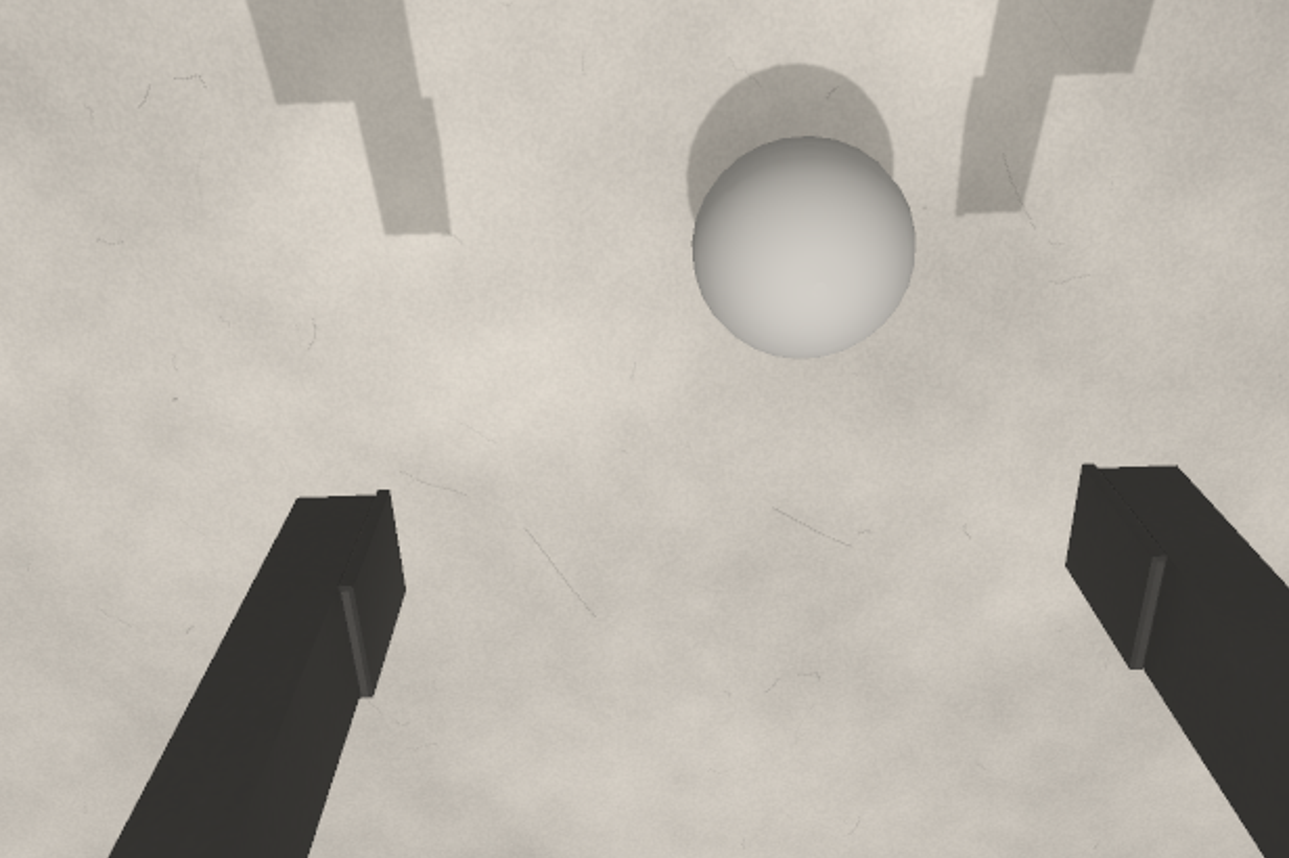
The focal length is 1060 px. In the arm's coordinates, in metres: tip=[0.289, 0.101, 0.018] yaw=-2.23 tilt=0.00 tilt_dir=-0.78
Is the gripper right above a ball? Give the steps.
Ball: at (804, 247)
Where the gripper would land: (701, 320)
Offset right in the picture ≈ 0.012 m
Offset up in the picture ≈ 0.025 m
Picture right, in the arm's axes = (cos(yaw), sin(yaw)) = (cos(-2.23), sin(-2.23)) = (-0.612, -0.790)
Picture up, in the arm's axes = (-sin(yaw), cos(yaw)) = (0.790, -0.612)
Move = offset right × picture right + offset up × picture up = 0.012 × (-0.612, -0.790) + 0.025 × (0.790, -0.612) = (0.012, -0.025) m
Goal = tip + move = (0.289, 0.101) + (0.012, -0.025) = (0.301, 0.076) m
Length of the move = √(0.012² + (-0.025)²) = 0.028 m
Lined up (within 0.02 m)? 0.028 ≥ 0.02, so no
